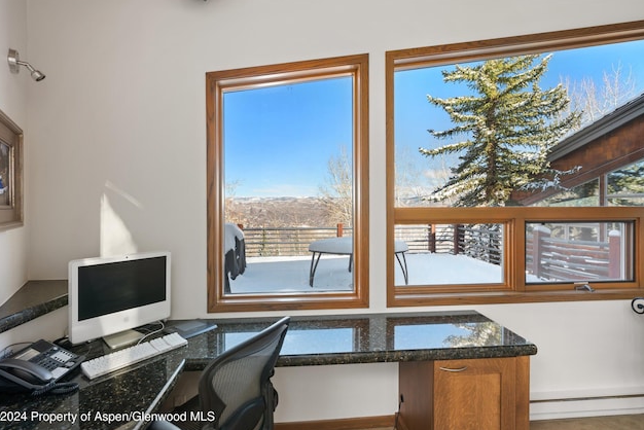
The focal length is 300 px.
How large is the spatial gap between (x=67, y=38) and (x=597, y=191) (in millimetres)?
3649

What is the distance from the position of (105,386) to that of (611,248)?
3.11 m

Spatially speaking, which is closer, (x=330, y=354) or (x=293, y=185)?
(x=330, y=354)

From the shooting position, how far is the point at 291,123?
2026 mm

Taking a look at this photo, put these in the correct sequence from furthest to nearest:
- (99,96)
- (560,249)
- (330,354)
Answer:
1. (560,249)
2. (99,96)
3. (330,354)

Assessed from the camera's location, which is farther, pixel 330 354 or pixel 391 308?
pixel 391 308

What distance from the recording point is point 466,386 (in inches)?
57.8

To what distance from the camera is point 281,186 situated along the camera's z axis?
2026 mm

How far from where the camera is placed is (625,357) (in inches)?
81.6

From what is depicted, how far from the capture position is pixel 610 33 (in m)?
2.01

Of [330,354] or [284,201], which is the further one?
[284,201]

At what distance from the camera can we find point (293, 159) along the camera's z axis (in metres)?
2.02

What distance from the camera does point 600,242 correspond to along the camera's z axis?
2.18 metres

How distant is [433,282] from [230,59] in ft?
6.55

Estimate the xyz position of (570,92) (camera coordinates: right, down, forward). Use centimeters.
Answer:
(177, -87, 216)

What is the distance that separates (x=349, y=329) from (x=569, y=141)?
6.71 ft

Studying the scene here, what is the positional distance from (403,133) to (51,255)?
7.70 ft

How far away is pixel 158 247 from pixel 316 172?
110 cm

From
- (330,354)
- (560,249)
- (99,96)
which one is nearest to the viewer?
(330,354)

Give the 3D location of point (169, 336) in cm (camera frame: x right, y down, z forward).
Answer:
(-79, 63, 154)

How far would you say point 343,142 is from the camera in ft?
6.64

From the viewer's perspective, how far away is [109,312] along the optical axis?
1456 millimetres

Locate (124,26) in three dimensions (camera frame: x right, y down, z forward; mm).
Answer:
(-1218, -1167, 1854)
